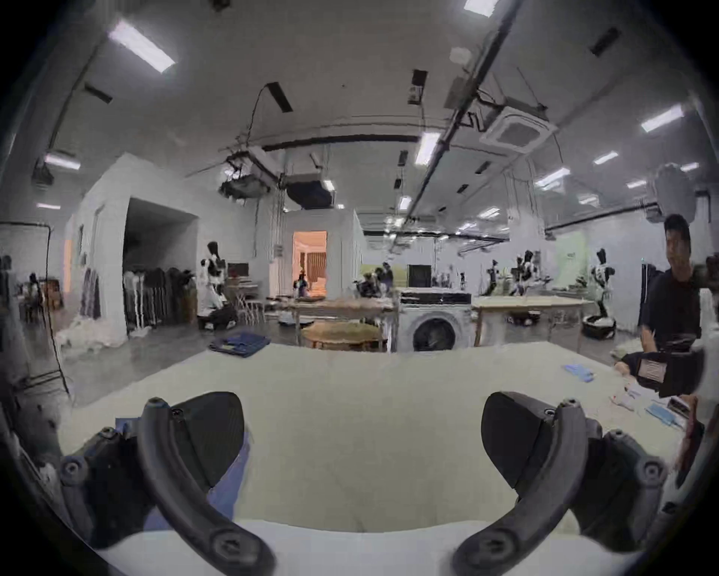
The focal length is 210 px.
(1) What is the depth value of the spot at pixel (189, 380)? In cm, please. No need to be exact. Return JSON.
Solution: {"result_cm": 56}
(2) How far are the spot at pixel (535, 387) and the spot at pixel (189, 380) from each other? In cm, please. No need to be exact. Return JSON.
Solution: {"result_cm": 125}
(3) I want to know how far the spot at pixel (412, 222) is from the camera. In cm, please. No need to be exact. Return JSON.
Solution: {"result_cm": 831}
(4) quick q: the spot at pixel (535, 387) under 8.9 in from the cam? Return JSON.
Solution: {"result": false}
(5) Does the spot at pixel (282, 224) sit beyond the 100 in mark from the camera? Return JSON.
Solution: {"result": true}
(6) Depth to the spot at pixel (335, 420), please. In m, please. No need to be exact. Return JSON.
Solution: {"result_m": 0.50}
